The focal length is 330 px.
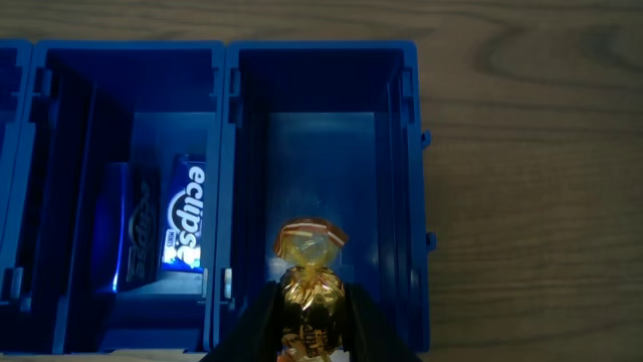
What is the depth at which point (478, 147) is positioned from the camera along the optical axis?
0.815 ft

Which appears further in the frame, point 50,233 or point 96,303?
point 96,303

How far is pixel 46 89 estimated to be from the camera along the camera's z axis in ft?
0.550

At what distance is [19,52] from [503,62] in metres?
0.316

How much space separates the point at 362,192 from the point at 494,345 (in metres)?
0.138

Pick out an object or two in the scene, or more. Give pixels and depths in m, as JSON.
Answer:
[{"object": "gold-wrapped candy", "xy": [312, 263], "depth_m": 0.088}, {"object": "blue packs", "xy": [181, 226], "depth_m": 0.207}]

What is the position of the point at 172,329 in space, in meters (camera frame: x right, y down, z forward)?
(-0.089, 0.087, 0.197)

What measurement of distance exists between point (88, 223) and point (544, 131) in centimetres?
32.3

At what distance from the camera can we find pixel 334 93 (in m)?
0.216

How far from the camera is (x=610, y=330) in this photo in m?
0.226

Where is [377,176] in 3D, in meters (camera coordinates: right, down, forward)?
(0.041, -0.006, 0.236)

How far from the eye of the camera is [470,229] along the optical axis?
238 millimetres

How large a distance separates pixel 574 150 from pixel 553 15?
115mm

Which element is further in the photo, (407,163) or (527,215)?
(527,215)

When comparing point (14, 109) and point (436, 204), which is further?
point (436, 204)

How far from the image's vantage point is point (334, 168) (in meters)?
0.240

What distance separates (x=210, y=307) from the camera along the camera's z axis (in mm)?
148

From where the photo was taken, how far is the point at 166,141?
0.241 m
